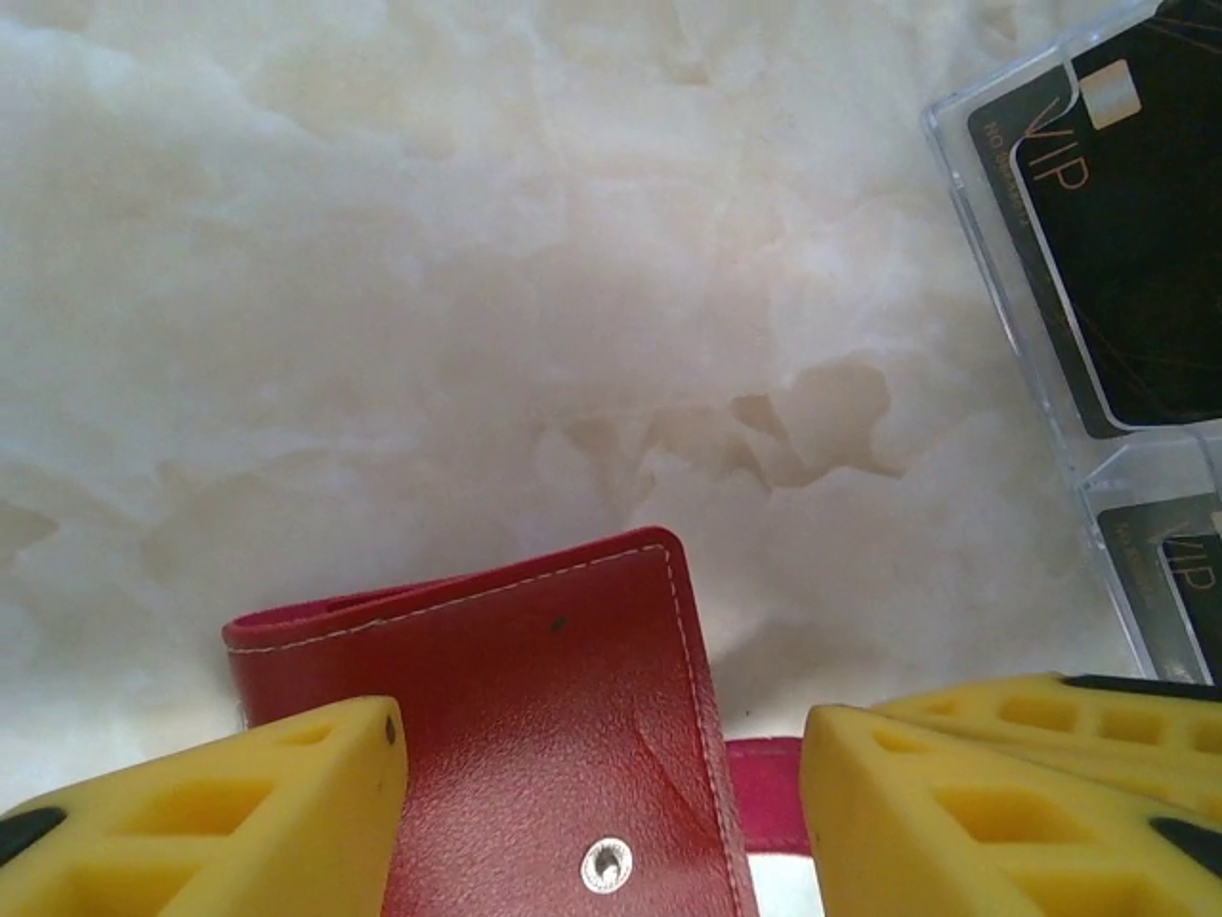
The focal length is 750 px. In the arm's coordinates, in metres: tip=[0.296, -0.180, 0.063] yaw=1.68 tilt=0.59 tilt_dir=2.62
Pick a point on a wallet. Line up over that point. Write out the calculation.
Wallet: at (579, 788)
Spot straight below the gripper: (539, 681)
Gap right in the image ≈ 0.007 m
Gap up in the image ≈ -0.018 m
Image right, in the arm's axes = (cos(yaw), sin(yaw)) = (cos(1.68), sin(1.68)) = (-0.109, 0.994)
Image up, in the arm's axes = (-sin(yaw), cos(yaw)) = (-0.994, -0.109)
Move = gap right × image right + gap up × image up = 0.007 × (-0.109, 0.994) + (-0.018) × (-0.994, -0.109) = (0.017, 0.009) m
Goal = tip + move = (0.296, -0.180) + (0.017, 0.009) = (0.313, -0.171) m
Distance to move = √(0.017² + 0.009²) = 0.019 m
Already lined up (within 0.02 m)? 0.019 < 0.02, so yes
